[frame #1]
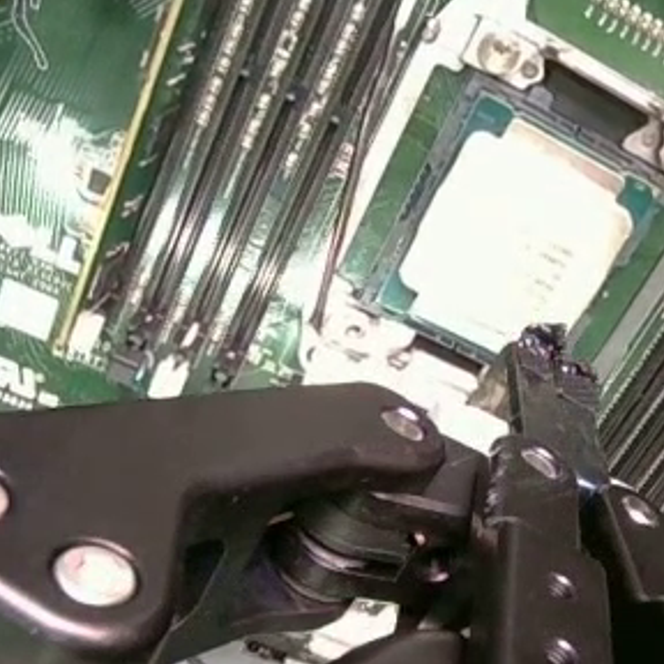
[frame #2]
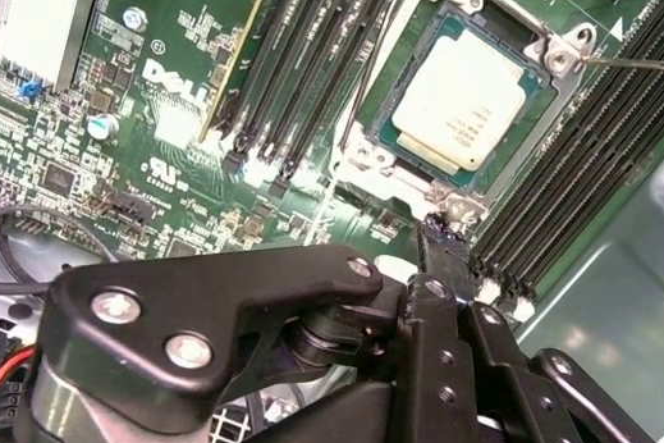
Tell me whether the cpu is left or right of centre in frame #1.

right

